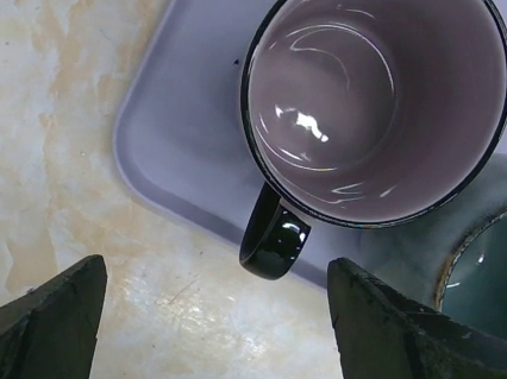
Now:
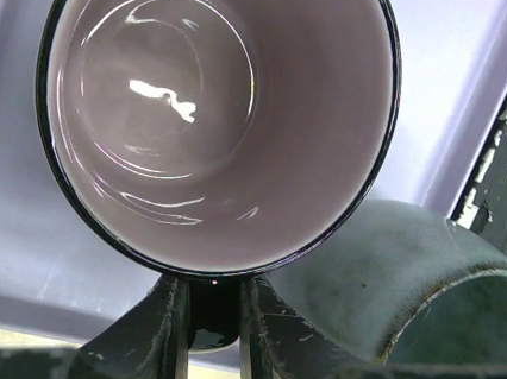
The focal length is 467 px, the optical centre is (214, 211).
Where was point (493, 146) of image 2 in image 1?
out of view
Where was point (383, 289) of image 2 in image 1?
[469, 202]
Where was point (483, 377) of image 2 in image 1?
on the gripper
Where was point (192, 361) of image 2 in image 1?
[292, 279]
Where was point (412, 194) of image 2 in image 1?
out of view
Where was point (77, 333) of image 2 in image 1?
[203, 229]
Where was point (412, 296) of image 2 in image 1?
[493, 207]
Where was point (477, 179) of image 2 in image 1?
out of view
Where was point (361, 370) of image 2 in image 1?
on the gripper
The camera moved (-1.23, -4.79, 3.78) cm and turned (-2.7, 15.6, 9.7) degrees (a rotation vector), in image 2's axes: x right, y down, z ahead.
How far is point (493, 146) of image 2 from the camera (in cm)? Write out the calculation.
Match in image 1: out of view, so can't triangulate
Depth ≈ 24.8 cm
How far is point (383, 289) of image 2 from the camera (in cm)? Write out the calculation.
Match in image 1: (469, 202)
Lens distortion: small
With the camera's turn undone = (469, 202) rotated by (2.7, -15.6, -9.7) degrees = (317, 153)
Shift in y = 153 - 289 = -136 px
Pixels from centre = 153 - 211 = -58 px
Depth = (focal length · move down - pixels from centre · move ahead) / shift = (467 · (-4.79) - (-58) · 3.78) / (-136) = (-2236.93 - (-219.24)) / (-136) = -2017.69 / (-136) = 14.8 cm
